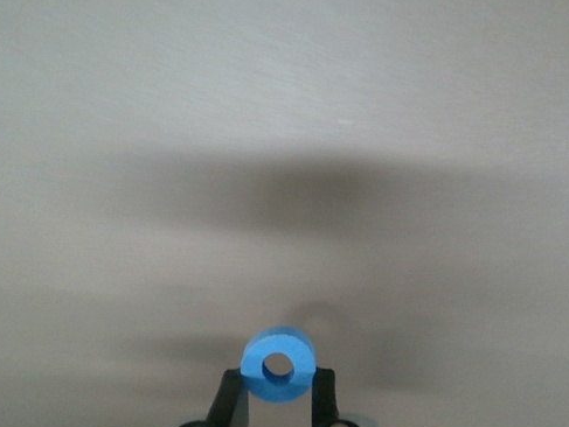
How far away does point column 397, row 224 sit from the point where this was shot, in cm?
20.3 cm
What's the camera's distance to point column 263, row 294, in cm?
21.1 cm
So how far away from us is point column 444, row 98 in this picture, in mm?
192 mm
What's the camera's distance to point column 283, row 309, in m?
0.212 m
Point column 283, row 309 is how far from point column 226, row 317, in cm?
2.7 cm
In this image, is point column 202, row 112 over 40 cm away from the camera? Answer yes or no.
no
